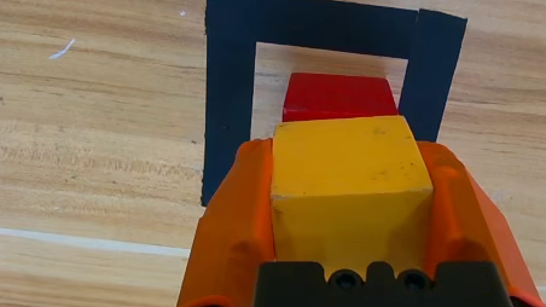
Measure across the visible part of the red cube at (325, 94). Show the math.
True size ~ 4.1 cm
Edge pixels: (285, 97), (391, 91)
Size in the image = sqrt((391 - 285)**2 + (97 - 91)**2) = 106 px
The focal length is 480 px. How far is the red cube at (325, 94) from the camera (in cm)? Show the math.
Distance = focal length * true size / size in the image = 480 * 4.1 / 106 = 18.6 cm
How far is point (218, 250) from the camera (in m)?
0.097
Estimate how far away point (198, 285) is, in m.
0.091
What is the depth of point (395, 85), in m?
0.199
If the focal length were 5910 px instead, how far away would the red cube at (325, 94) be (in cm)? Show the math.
Distance = focal length * true size / size in the image = 5910 * 4.1 / 106 = 228.6 cm
